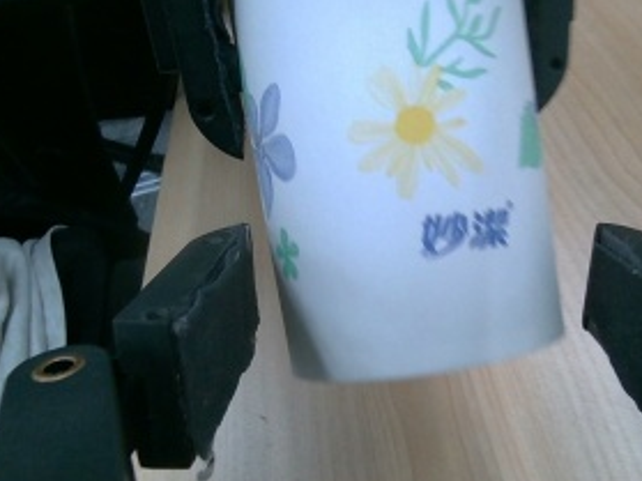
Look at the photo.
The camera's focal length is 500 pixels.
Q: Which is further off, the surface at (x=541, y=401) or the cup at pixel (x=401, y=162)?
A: The surface at (x=541, y=401), by depth.
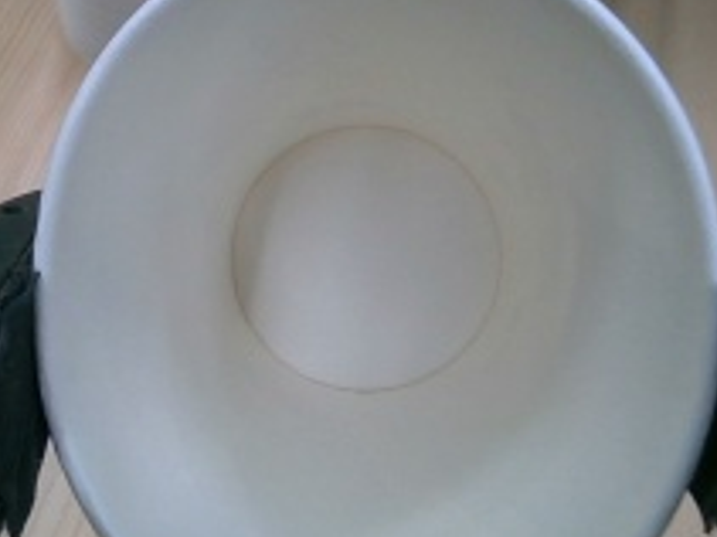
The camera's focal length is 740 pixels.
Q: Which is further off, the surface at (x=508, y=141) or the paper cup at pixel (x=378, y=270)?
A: The paper cup at pixel (x=378, y=270), by depth.
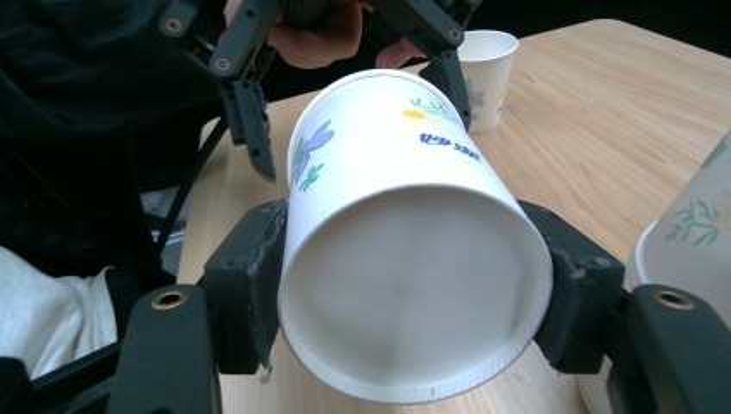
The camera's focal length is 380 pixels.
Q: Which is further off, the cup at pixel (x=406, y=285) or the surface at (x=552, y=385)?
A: The surface at (x=552, y=385), by depth.
